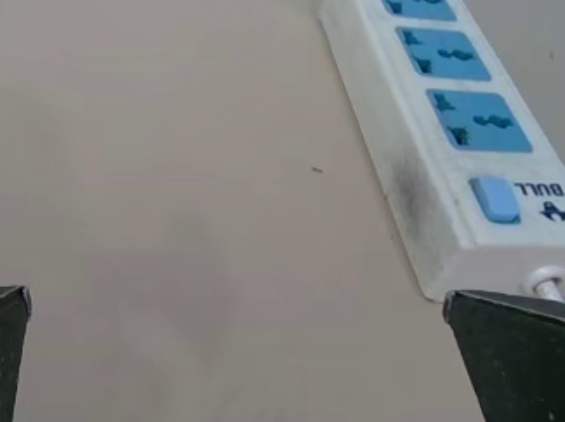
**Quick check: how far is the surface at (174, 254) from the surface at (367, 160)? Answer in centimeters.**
9.6

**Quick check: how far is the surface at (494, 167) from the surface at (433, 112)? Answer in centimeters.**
3.1

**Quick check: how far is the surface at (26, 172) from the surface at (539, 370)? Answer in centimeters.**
19.7

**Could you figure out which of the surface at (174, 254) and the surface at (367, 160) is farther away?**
surface at (367, 160)

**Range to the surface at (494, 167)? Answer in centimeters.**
24.6

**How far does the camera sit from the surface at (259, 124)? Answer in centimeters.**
28.6

